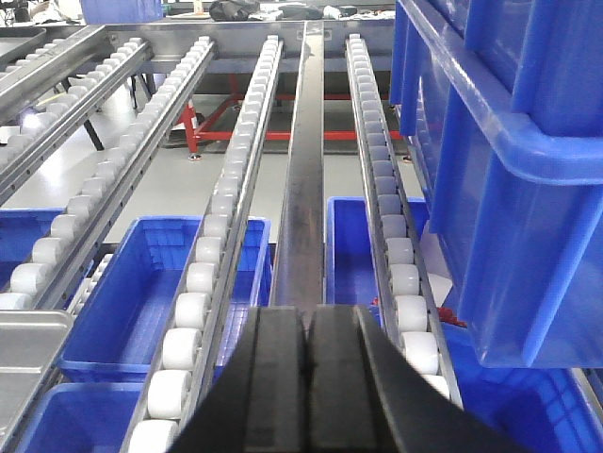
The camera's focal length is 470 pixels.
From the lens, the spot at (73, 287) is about 18.2 inches away.
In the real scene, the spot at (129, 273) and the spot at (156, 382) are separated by 32.7 inches, point to point.
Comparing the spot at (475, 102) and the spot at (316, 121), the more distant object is the spot at (316, 121).
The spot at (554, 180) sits 8.0 inches from the camera.
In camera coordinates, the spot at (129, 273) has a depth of 42.7 inches.
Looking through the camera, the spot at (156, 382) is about 12.3 inches away.
